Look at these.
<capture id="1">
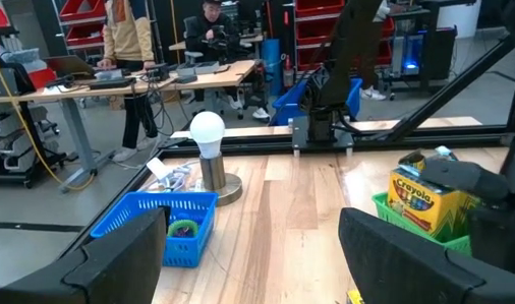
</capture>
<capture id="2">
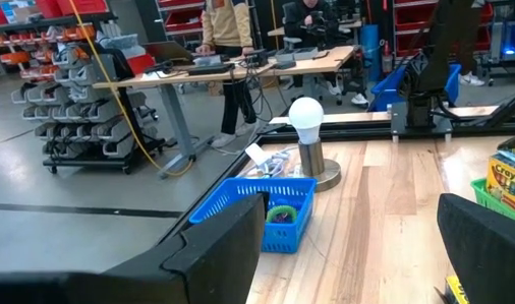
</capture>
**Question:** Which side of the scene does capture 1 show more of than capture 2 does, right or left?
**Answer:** Right

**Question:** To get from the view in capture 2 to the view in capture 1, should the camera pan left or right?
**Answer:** Right

